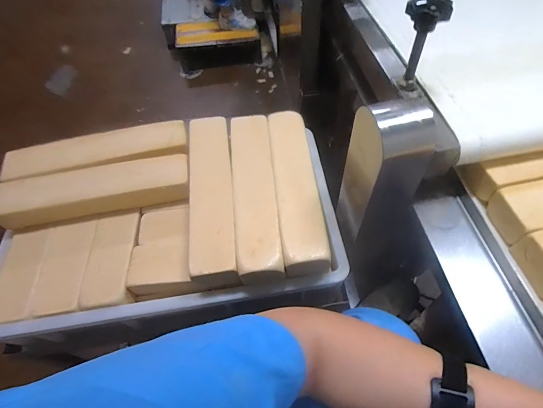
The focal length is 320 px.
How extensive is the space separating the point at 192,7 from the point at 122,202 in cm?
215.9

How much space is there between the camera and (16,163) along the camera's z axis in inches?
26.85

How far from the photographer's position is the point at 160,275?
0.58m

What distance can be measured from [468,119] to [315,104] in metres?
0.48

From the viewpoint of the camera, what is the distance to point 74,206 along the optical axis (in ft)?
2.07

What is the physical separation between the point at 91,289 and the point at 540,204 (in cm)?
71.5

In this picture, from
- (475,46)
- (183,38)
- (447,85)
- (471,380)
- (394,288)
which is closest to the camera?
(471,380)

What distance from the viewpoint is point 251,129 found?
0.69m

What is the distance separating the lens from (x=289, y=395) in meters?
0.28

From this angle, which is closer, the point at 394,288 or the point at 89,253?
the point at 89,253

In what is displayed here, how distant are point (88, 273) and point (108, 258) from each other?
1.50 inches

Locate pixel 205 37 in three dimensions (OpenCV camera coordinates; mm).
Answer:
(-415, -1050, 2069)

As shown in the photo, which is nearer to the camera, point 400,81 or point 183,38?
point 400,81

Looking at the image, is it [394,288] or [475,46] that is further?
[394,288]

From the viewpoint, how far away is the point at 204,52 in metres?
2.06

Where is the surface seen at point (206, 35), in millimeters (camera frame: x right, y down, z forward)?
(-415, -1083, 2097)

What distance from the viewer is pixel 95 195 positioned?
628mm

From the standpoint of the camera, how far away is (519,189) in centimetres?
44.9

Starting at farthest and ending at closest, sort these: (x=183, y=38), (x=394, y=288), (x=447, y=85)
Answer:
(x=183, y=38), (x=394, y=288), (x=447, y=85)

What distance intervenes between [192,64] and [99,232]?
68.66 inches

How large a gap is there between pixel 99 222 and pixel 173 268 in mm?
189

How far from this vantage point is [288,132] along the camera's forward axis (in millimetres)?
669

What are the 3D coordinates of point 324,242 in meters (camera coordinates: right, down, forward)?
(0.089, 0.064, 0.528)
